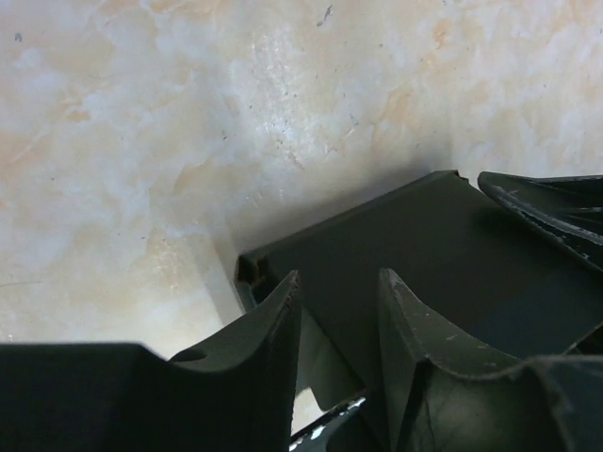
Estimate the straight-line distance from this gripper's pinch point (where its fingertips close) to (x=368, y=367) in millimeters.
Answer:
35

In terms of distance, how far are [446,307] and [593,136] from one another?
0.838 ft

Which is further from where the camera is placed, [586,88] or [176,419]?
[586,88]

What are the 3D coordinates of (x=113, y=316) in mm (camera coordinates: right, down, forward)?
(-84, 41, 191)

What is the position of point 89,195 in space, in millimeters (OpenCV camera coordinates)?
(-85, -12, 172)

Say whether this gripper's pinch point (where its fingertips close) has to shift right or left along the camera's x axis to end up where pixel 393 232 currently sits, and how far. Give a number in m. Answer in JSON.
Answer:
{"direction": "right", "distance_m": 0.031}

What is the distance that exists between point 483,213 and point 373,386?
11.1 cm

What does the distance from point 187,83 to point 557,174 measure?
283 millimetres

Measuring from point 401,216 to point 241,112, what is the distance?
93mm

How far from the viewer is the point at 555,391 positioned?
30mm

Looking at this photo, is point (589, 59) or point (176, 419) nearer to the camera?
point (176, 419)

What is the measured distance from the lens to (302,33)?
188 millimetres

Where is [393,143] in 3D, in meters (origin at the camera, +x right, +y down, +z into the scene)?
(0.052, -0.047, 0.228)

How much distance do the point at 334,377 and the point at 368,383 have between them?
0.021m

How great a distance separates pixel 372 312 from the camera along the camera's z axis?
0.167 metres

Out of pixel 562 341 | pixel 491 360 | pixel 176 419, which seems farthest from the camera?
pixel 562 341

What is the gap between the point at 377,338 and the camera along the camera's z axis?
0.158m

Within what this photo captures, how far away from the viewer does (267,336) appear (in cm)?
8.7

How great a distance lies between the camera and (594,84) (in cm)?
29.2

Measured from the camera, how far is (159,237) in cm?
18.9

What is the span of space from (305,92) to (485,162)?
0.142m

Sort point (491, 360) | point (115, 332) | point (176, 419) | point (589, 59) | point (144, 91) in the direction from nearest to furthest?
1. point (176, 419)
2. point (491, 360)
3. point (144, 91)
4. point (115, 332)
5. point (589, 59)

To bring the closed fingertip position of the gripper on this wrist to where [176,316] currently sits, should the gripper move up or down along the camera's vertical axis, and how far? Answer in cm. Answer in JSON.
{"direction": "down", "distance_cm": 2.5}

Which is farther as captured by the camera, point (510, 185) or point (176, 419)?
point (510, 185)

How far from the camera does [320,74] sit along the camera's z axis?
7.78 inches

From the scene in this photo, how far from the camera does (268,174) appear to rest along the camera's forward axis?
0.202 meters

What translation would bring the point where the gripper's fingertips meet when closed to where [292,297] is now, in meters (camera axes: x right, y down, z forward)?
(-0.017, 0.001, -0.029)
